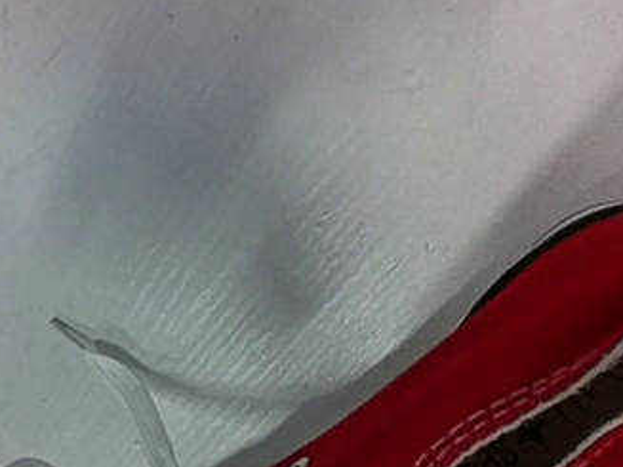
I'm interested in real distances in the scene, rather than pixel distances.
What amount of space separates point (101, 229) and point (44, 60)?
2.60 inches

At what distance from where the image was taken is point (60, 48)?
0.693 ft

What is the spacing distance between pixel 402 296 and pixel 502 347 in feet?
0.202

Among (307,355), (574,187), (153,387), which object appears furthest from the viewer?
(153,387)

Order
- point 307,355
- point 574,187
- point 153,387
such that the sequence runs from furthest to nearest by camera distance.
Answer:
point 153,387 → point 307,355 → point 574,187

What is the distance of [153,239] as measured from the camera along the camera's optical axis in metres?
0.201

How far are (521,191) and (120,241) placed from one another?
0.123 m

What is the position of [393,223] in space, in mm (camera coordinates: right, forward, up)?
(21, 172, 3)

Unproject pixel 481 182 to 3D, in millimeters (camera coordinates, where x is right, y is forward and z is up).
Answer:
(43, 163, 14)

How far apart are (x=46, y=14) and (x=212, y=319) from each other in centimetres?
12.4

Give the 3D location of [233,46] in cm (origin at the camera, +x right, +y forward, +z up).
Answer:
(-2.2, 18.6, 5.5)

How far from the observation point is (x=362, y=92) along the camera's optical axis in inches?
6.82

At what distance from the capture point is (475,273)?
0.165 meters

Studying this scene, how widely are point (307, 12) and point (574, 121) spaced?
0.077 metres

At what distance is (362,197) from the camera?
175mm

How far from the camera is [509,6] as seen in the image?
158mm

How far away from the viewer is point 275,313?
18.6 centimetres

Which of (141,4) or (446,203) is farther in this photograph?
(141,4)

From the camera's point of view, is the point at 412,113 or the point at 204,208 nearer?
the point at 412,113

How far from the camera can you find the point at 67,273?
0.706 feet

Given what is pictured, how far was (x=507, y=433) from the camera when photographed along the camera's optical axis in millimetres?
110

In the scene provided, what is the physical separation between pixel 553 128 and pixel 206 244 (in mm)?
103
